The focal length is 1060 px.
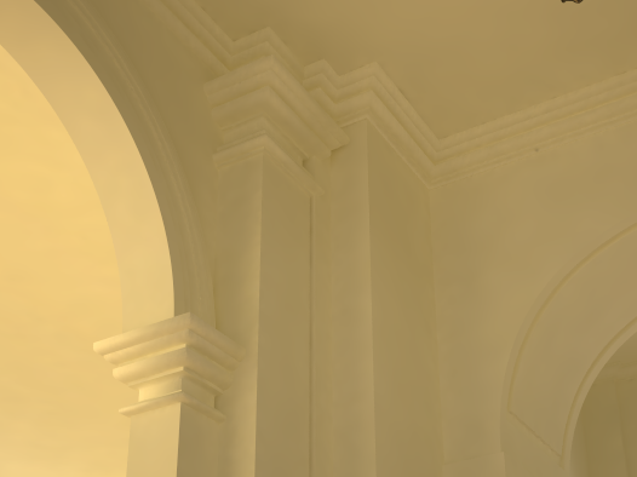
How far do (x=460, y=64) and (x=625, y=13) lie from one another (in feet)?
3.83

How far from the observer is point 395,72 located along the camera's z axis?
7741mm

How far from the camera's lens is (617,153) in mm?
7654

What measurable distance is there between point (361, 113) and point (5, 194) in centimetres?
329

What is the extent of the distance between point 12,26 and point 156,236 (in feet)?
4.35

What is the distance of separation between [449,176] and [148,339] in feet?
10.6

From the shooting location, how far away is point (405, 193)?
798 cm

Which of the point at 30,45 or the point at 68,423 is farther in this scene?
the point at 68,423

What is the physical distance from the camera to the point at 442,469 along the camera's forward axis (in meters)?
7.11

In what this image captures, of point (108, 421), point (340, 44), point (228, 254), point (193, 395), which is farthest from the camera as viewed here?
point (108, 421)

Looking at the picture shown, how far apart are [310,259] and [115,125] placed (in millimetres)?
1577

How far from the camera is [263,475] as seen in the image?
19.1 feet

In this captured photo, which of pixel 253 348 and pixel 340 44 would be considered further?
pixel 340 44

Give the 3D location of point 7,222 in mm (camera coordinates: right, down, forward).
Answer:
(-2675, -119, 9513)

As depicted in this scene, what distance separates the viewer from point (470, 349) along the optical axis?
7510 millimetres

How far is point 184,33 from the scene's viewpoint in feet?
23.5

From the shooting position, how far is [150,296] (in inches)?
243

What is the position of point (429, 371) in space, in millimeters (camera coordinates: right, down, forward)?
(779, 930, 7405)

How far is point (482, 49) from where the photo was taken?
7.53 m

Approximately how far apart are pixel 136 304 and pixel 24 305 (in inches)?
192

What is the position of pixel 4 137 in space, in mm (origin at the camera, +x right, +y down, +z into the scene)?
(-2405, -752, 8559)

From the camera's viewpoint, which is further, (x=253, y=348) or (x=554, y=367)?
(x=554, y=367)

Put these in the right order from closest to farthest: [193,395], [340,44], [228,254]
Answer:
[193,395] → [228,254] → [340,44]
